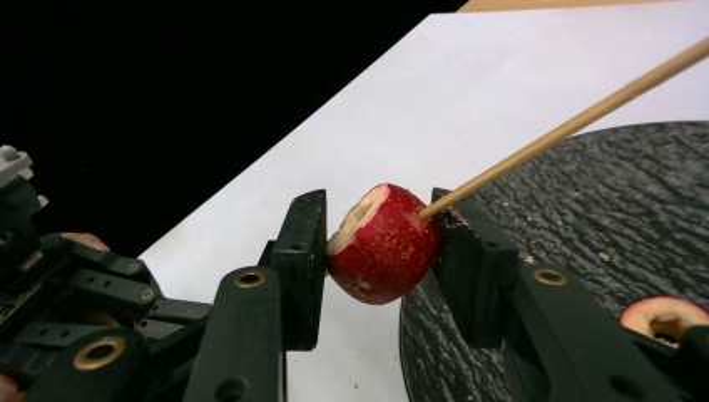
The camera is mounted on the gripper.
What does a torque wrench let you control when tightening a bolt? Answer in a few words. How much torque is applied
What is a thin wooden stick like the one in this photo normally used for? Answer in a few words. Skewering food
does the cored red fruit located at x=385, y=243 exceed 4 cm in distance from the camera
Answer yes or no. yes
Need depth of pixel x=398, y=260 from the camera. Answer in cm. 8 cm
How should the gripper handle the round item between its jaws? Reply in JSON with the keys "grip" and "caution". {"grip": "gentle but steady, from both sides", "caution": "avoid squeezing hard enough to crush or bruise it"}
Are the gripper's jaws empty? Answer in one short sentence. No, they are holding a red fruit.
